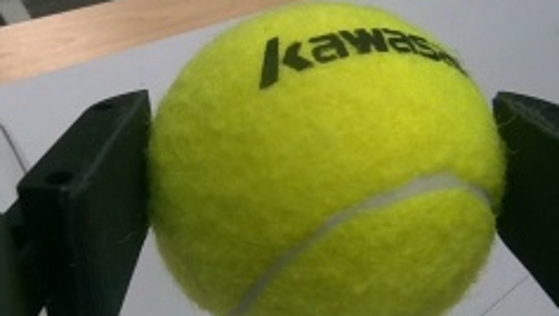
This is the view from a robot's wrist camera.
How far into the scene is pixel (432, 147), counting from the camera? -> I'd say 6.9 cm.
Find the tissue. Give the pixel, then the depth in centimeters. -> I don't see any tissue in this image.
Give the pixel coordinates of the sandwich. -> This image doesn't seem to have a sandwich in it.
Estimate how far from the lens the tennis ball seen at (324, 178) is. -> The camera is 6.6 cm from the tennis ball seen at (324, 178).
